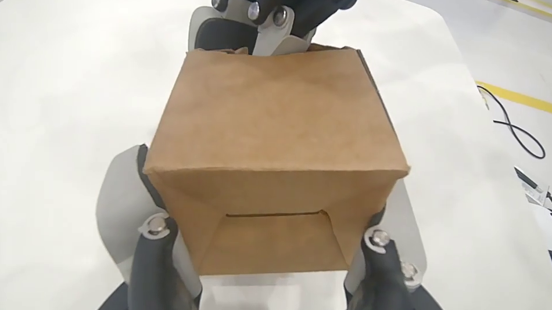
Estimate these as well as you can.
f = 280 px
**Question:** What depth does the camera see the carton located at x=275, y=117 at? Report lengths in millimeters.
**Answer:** 100 mm

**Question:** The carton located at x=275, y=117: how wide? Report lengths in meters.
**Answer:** 0.081 m

